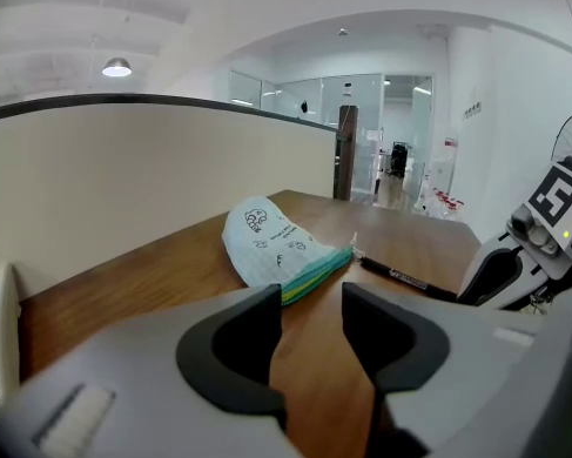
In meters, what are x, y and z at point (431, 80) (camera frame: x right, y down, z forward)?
(2.411, -2.488, 1.704)

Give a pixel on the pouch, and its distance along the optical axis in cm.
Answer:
(281,248), 24.7 cm

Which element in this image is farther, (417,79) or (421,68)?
(417,79)

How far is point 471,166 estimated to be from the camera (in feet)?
3.630

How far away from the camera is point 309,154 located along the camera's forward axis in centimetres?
74.1

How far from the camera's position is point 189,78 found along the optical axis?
2.411 meters

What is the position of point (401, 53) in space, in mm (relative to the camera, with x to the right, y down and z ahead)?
(1940, -3096, 1763)

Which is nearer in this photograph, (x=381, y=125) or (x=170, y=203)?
(x=170, y=203)

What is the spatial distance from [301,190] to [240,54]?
279.6 centimetres

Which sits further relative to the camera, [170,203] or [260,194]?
[260,194]

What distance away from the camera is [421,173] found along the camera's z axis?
2691 mm

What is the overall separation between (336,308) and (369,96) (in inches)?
151.31

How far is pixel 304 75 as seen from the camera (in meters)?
2.933

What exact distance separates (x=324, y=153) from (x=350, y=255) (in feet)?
2.454

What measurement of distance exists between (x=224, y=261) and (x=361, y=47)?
13.510 feet

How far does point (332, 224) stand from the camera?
1.252 feet

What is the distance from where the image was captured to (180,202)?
1.162 feet

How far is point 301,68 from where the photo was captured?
287.6 centimetres
